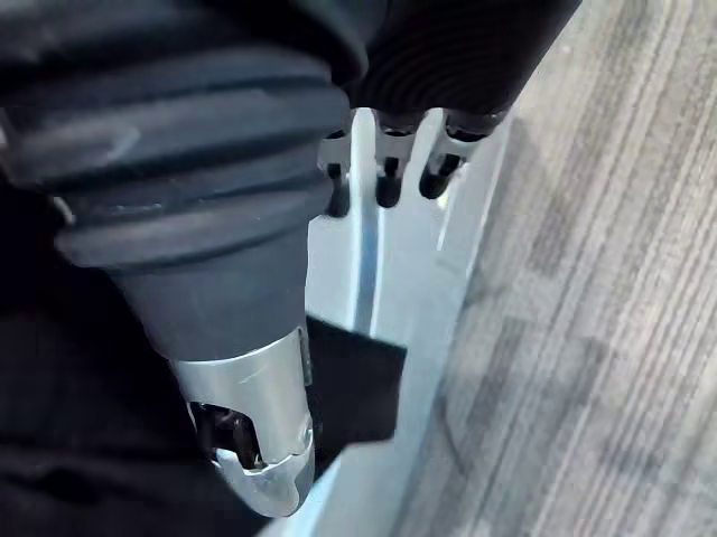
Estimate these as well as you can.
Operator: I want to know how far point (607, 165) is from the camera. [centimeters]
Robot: About 29.3 cm
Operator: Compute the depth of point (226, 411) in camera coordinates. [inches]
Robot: About 2.5 in
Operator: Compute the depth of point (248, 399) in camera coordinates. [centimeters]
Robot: About 6.3 cm
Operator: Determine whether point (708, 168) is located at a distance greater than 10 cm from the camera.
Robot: Yes
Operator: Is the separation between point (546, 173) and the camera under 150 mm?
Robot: No
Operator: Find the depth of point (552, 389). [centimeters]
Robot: About 30.1 cm
